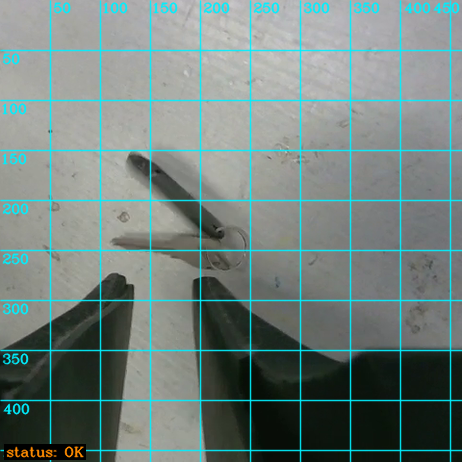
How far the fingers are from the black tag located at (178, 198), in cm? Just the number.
4.1
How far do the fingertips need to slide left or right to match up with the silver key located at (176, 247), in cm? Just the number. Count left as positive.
-0.6
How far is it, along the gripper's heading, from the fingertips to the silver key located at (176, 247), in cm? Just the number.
2.8
